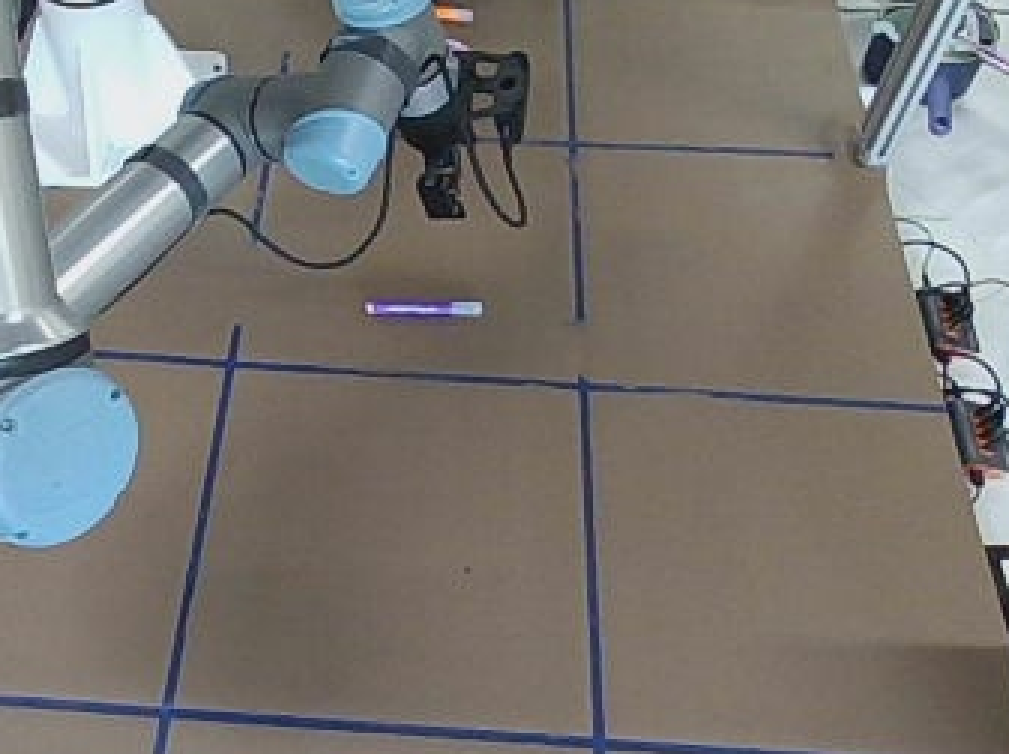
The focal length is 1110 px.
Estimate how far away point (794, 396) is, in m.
1.23
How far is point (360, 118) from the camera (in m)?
0.89
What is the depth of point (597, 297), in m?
1.31
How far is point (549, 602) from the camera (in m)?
1.09
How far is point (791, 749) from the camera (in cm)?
100.4
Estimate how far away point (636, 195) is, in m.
1.41
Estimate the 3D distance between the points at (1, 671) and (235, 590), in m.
0.23
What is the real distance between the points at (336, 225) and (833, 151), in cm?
66.2
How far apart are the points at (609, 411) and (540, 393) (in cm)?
7.8
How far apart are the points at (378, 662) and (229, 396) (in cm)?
35.4
